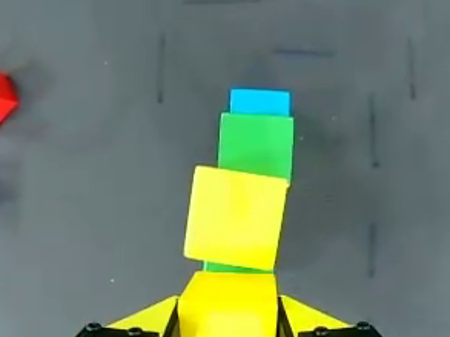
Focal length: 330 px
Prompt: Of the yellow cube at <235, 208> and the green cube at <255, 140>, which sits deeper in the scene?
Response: the green cube

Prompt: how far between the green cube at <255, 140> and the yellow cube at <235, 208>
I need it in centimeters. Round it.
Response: around 4 cm

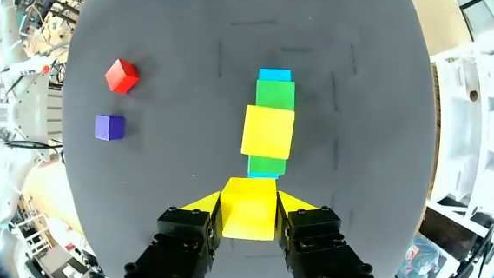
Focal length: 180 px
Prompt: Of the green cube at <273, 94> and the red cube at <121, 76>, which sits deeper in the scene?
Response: the red cube

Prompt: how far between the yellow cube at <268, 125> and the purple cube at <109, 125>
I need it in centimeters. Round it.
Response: around 19 cm

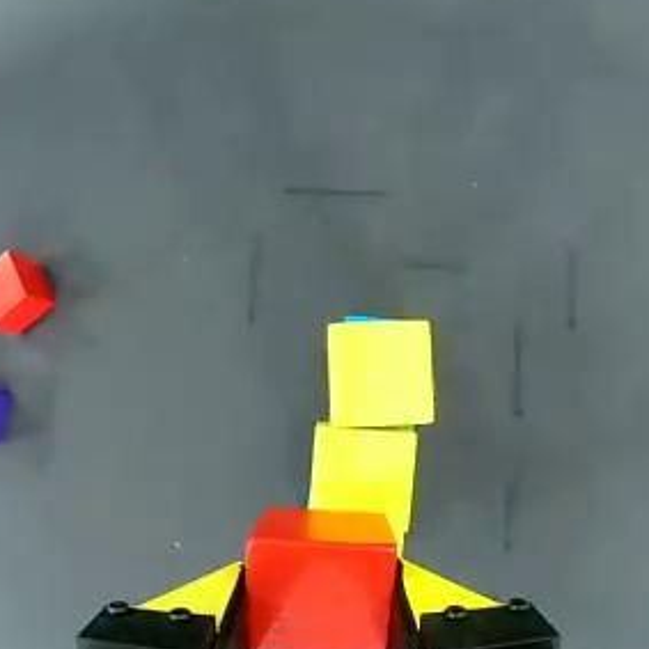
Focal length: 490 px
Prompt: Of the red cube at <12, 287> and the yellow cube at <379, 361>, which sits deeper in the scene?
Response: the red cube

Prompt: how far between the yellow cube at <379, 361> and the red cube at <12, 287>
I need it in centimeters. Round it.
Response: around 19 cm

